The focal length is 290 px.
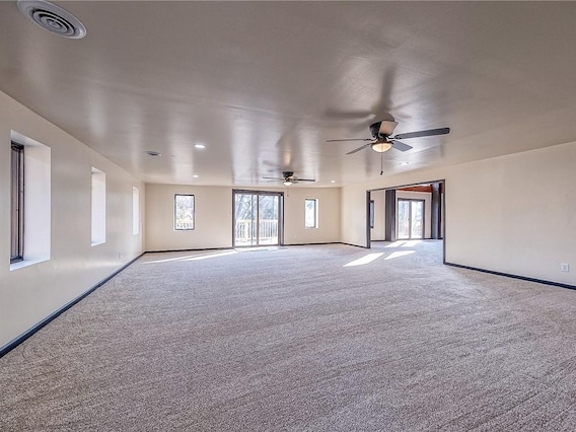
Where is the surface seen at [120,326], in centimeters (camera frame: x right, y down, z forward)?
(-182, 119, 320)

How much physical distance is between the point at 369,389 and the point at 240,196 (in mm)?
8963

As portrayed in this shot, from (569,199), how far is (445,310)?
9.67 feet

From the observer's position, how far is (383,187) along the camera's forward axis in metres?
8.65

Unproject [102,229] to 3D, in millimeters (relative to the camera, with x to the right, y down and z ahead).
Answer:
(-3243, 239, 5183)

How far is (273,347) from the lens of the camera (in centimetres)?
264

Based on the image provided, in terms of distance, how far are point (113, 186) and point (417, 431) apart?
20.1ft

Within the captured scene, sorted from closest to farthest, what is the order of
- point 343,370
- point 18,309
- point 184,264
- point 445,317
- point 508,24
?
point 508,24, point 343,370, point 18,309, point 445,317, point 184,264

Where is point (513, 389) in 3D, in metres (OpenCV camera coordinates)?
(1.54, 1.19, 1.93)

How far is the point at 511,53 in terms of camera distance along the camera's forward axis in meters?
1.94

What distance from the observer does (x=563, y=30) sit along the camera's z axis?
5.65 ft

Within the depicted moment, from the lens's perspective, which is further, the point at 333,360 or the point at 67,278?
the point at 67,278

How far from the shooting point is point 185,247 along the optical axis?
9713 millimetres

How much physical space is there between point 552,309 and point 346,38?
4067 mm

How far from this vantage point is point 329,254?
8577mm

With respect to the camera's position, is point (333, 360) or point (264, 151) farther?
point (264, 151)

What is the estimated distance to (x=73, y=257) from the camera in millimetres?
3960

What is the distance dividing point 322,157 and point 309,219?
6.13 meters

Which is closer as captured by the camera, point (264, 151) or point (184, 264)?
point (264, 151)

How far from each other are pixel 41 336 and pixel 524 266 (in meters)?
6.98

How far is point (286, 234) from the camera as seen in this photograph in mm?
10865

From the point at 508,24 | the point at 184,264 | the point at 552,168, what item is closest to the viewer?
the point at 508,24

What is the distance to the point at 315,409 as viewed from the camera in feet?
5.89
